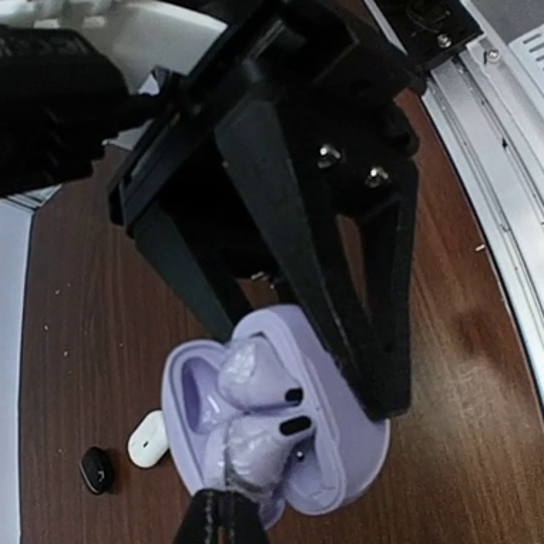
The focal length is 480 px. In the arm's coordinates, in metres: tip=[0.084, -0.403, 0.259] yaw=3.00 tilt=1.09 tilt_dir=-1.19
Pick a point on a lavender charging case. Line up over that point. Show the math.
Lavender charging case: at (342, 460)
Going straight down, the gripper lands at: (485, 469)
Offset right in the image ~ 0.023 m, after correcting for the viewing angle (in raw pixels, the point is left of the landing spot)
Offset up in the image ~ 0.009 m
Image right, in the arm's axes = (cos(yaw), sin(yaw)) = (cos(3.00), sin(3.00)) = (-0.990, 0.141)
Image up, in the arm's axes = (-sin(yaw), cos(yaw)) = (-0.141, -0.990)
Move = offset right * image right + offset up * image up = 0.023 * (-0.990, 0.141) + 0.009 * (-0.141, -0.990) = (-0.024, -0.006) m
Goal = tip + move = (0.084, -0.403) + (-0.024, -0.006) = (0.060, -0.409) m
Length of the move = sqrt((-0.024)**2 + (-0.006)**2) = 0.025 m
Lined up already (within 0.02 m)? 0.025 >= 0.02, so no
